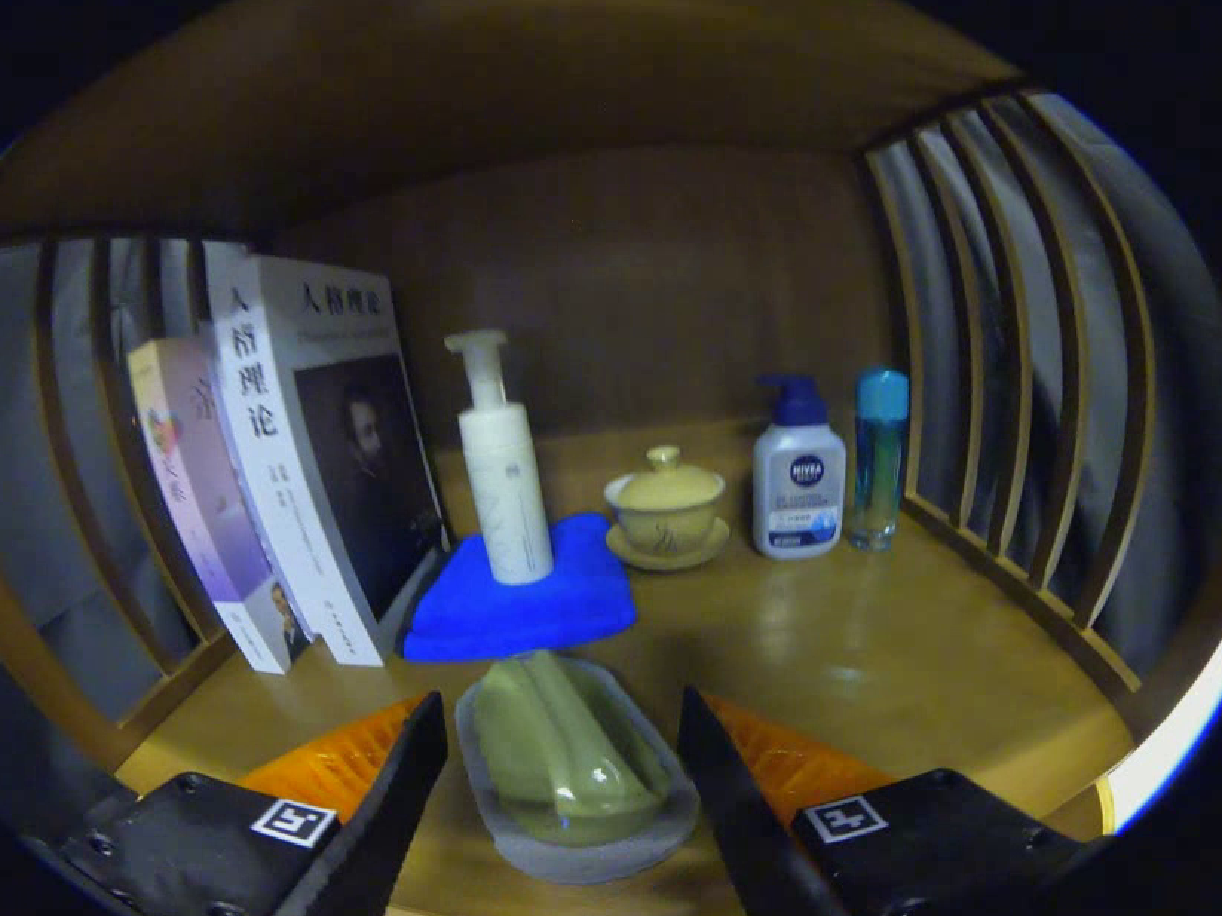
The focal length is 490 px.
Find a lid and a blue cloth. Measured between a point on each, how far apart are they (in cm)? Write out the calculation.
Lid: at (673, 487), depth ≈ 30.3 cm
Blue cloth: at (481, 621), depth ≈ 26.2 cm
Offset across the image ≈ 14.4 cm
Depth offset = 30.3 − 26.2 = 4.1 cm
Distance = √(offset across the image² + depth offset²) = √(14.4² + 4.1²) = 15.0 cm
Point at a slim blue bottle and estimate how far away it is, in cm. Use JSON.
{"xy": [885, 383], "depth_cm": 24.7}
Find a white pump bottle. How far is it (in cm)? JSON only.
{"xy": [495, 431], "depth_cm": 28.0}
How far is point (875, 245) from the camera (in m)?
0.277
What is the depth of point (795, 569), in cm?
29.8
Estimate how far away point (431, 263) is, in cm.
32.7
